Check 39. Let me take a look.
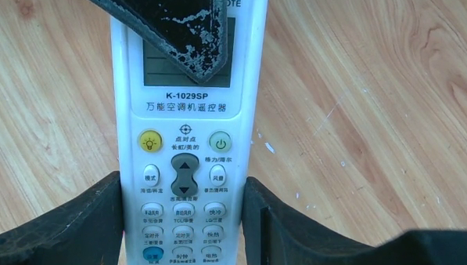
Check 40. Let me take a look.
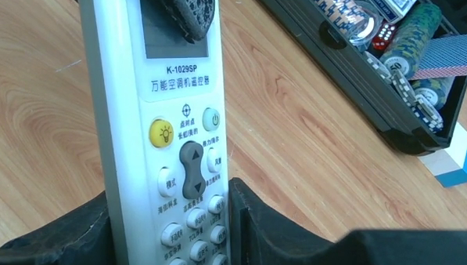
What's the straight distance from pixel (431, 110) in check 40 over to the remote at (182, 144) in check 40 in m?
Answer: about 0.366 metres
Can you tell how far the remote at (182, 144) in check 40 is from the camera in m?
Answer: about 0.097 metres
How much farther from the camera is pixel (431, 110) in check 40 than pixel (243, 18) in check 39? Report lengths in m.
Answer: 0.277 metres
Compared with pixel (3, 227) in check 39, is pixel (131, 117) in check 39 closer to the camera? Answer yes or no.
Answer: yes
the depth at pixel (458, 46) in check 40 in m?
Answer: about 0.428 metres
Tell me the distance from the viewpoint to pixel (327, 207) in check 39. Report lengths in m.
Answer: about 0.242 metres
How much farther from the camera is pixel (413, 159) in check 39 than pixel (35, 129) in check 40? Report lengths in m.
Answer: 0.050 metres
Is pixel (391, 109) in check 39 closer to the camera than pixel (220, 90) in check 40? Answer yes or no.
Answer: no
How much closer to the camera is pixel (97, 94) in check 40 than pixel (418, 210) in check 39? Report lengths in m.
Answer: 0.171 metres
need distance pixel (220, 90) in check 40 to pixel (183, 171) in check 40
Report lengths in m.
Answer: about 0.031 metres
